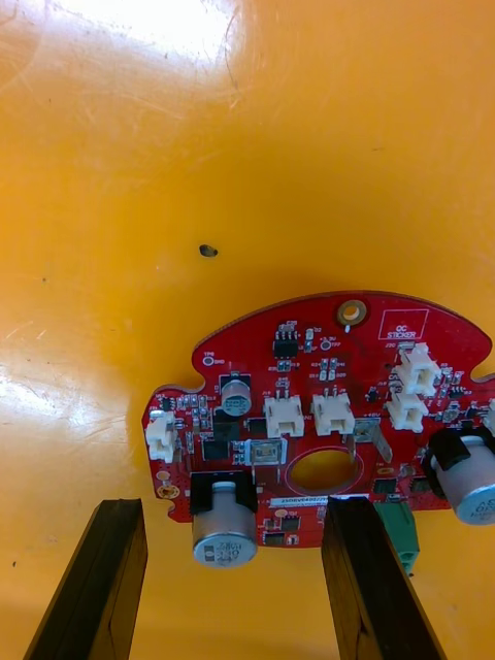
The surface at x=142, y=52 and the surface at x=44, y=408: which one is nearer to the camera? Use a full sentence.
Out of the surface at x=142, y=52 and the surface at x=44, y=408, closest to the camera is the surface at x=142, y=52.
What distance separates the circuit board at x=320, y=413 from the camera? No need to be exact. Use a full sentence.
The distance from the camera to the circuit board at x=320, y=413 is 9 centimetres.
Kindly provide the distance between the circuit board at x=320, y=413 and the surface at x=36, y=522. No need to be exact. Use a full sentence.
The real-world distance between the circuit board at x=320, y=413 and the surface at x=36, y=522 is approximately 9 centimetres.
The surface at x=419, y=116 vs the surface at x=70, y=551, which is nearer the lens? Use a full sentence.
Between the surface at x=419, y=116 and the surface at x=70, y=551, the one closer to the camera is the surface at x=419, y=116.
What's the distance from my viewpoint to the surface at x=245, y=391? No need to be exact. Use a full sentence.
The camera sees the surface at x=245, y=391 at a depth of 9 centimetres.
